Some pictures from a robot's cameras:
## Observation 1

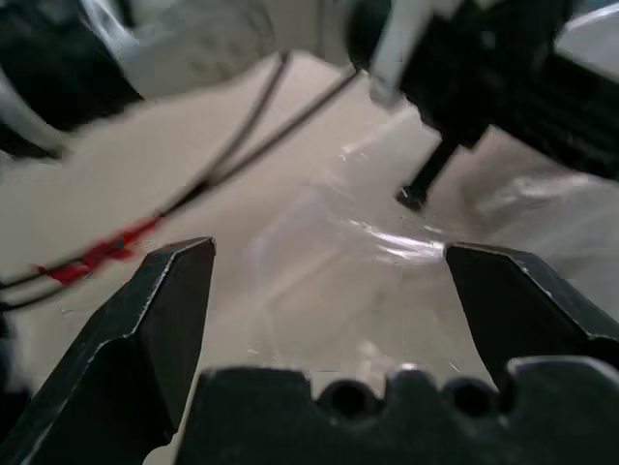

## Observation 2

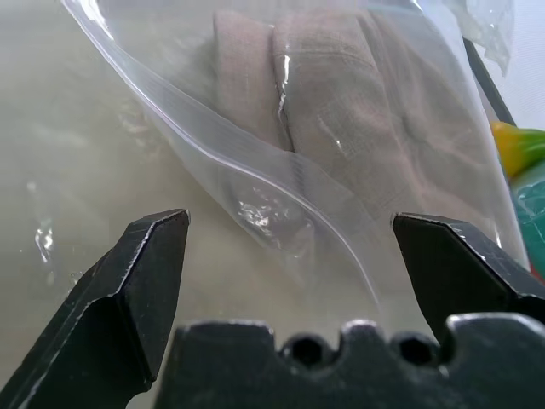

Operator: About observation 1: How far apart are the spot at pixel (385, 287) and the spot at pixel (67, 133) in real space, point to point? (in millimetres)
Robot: 183 mm
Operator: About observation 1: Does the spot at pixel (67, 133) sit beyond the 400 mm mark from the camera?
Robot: no
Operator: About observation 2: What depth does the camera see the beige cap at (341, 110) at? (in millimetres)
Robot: 156 mm
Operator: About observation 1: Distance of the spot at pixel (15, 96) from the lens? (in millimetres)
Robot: 161 mm
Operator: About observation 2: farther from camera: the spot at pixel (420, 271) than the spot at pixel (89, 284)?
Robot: yes
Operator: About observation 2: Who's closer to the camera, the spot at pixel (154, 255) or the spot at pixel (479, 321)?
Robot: the spot at pixel (479, 321)
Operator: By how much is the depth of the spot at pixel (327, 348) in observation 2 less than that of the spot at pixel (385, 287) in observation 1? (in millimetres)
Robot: 164 mm
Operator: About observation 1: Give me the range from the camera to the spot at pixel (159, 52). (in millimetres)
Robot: 166 mm
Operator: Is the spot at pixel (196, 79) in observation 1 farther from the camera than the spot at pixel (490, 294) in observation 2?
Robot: yes
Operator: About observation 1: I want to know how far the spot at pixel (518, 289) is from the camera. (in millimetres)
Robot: 71 mm
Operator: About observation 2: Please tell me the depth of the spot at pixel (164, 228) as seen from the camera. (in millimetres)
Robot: 80 mm
